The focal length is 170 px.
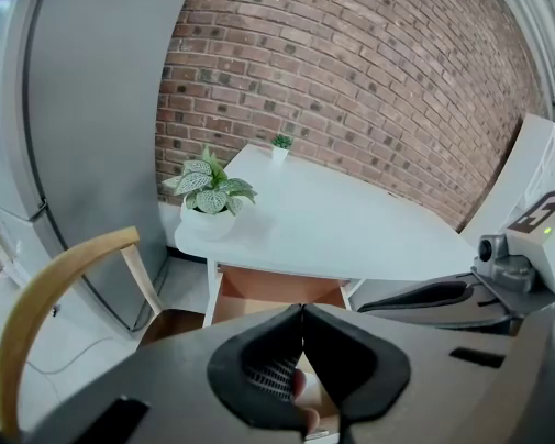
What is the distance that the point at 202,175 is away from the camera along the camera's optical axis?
154 mm

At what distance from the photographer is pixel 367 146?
67.5 cm

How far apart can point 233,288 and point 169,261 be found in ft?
2.829

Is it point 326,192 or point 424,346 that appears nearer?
point 424,346

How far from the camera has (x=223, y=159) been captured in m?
0.721

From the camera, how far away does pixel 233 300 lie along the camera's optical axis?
0.384 m

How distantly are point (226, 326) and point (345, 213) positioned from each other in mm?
351

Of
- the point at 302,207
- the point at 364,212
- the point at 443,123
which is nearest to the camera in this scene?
the point at 302,207

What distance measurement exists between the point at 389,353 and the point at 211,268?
0.975ft

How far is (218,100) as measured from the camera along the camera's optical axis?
0.577 meters

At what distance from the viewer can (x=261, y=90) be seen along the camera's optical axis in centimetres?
56.0

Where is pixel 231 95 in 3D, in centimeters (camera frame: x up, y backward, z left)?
(50.1, -56.7, 19.6)

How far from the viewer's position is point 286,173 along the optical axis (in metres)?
0.480

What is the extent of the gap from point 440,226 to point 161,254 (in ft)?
5.140

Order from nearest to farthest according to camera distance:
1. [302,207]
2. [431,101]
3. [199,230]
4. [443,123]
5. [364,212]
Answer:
[199,230], [302,207], [364,212], [431,101], [443,123]

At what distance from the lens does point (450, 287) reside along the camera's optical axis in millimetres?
88

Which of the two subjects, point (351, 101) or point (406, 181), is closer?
point (351, 101)

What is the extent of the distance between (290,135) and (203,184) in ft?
2.048

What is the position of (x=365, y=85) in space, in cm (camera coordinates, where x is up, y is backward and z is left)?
(58.3, -52.1, -34.9)

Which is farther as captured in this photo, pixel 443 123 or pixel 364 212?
pixel 443 123

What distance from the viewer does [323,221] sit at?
1.002 feet

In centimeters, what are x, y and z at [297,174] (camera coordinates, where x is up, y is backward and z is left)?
(14.9, -50.2, -5.9)

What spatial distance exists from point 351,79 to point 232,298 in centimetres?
87.9
